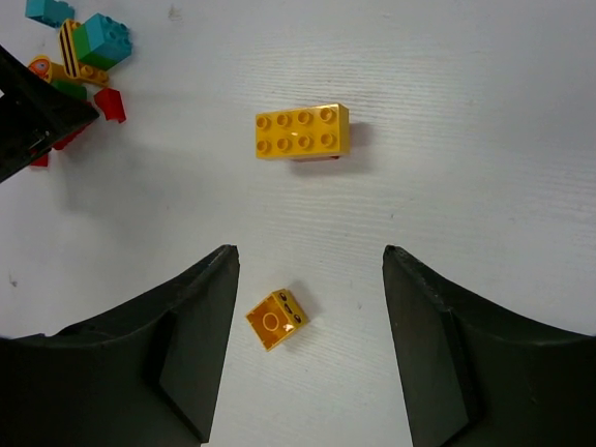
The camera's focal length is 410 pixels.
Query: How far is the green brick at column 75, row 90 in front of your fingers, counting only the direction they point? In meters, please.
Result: 0.258
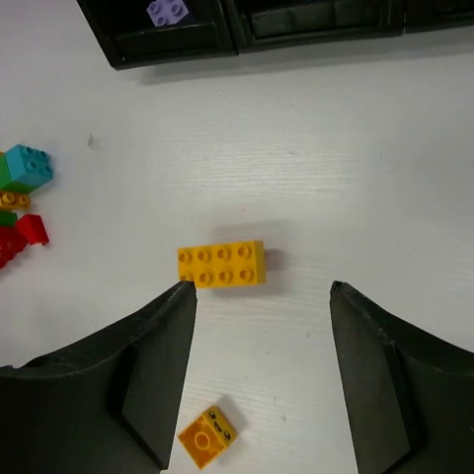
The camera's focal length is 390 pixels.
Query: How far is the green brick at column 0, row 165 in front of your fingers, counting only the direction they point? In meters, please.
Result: 0.215
